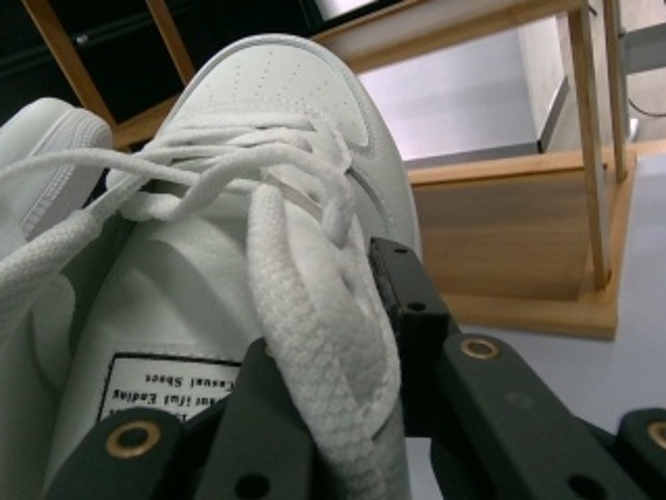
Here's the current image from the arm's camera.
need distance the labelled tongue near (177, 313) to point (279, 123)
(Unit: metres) 0.067 m or so.
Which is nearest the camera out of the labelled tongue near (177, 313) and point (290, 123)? Pretty sure it's the labelled tongue near (177, 313).
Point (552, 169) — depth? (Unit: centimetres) Maybe 43.9 cm.
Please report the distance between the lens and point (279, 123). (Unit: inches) The depth is 5.4 in.
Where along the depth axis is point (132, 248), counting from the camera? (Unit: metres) I'd estimate 0.117 m.
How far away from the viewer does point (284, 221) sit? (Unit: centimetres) Approximately 8.4 cm.
